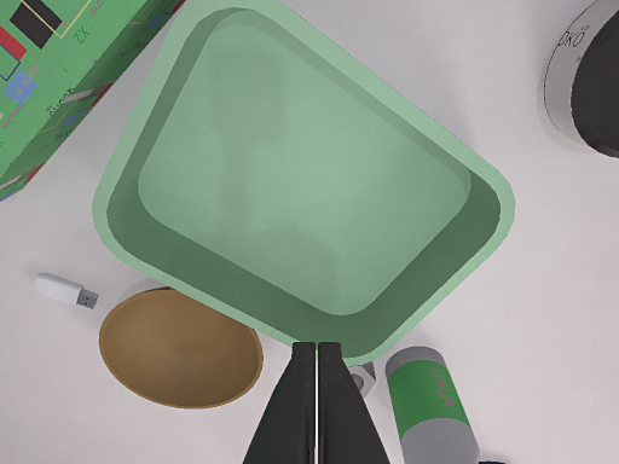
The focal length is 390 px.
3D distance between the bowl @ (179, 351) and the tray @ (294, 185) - 173 millimeters.
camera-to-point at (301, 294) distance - 292 millimeters.
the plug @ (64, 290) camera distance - 285 millimeters.
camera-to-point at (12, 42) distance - 168 millimeters.
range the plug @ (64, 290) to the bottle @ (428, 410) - 273 millimeters.
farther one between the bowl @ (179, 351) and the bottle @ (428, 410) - The bowl.
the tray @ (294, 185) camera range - 251 millimeters.
